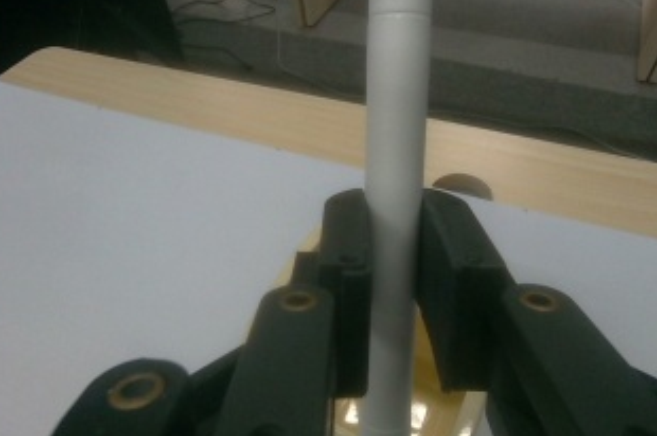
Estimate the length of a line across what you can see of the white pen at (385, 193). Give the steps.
Real size ≈ 1.1 cm
Edges: (365, 193), (420, 195)
Size in pixels = √((420 − 365)² + (195 − 193)²) = 55 px
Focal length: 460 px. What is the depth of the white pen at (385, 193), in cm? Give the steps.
Distance from the camera = focal length × real size ÷ size in pixels = 460 × 1.1 ÷ 55 = 9.2 cm
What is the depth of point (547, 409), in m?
0.054
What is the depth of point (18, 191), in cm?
37.6
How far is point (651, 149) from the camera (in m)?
1.268
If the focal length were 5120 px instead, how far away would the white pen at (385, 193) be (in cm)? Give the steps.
Distance from the camera = focal length × real size ÷ size in pixels = 5120 × 1.1 ÷ 55 = 102.4 cm
